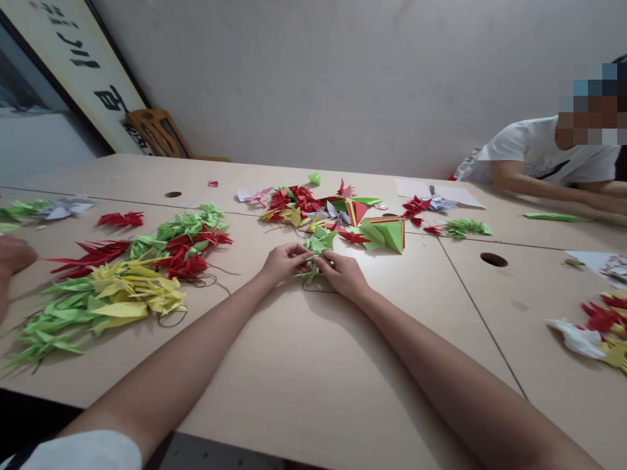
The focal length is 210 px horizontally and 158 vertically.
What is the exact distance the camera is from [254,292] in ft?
1.072

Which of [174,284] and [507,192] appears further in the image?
[507,192]

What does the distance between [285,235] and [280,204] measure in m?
0.136

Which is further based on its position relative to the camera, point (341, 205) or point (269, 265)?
point (341, 205)

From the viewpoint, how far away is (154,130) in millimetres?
1745

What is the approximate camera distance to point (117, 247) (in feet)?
1.430

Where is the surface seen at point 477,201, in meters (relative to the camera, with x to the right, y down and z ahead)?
(0.607, -0.165, 0.804)

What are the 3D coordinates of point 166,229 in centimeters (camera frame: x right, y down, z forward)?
(-32.4, -1.7, 43.5)

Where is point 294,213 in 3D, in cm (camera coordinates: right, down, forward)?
(-5.1, -7.7, 55.1)

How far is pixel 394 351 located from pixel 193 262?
0.391m

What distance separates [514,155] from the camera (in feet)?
2.748

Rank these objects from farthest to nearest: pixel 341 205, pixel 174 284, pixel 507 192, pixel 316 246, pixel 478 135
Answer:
pixel 478 135
pixel 507 192
pixel 341 205
pixel 316 246
pixel 174 284

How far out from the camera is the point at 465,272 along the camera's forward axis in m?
0.472

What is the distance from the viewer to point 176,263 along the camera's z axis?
0.398 meters

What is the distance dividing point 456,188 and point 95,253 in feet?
3.928

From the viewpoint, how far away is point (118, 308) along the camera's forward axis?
30.6 cm

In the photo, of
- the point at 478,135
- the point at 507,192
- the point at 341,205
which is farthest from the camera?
the point at 478,135

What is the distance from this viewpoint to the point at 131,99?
1.514m

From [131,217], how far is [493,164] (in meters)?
1.297

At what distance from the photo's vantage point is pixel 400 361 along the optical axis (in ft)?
0.940

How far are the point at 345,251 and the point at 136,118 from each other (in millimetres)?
2255

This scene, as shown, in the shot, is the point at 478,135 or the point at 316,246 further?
the point at 478,135

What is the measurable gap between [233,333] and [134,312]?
0.173 meters
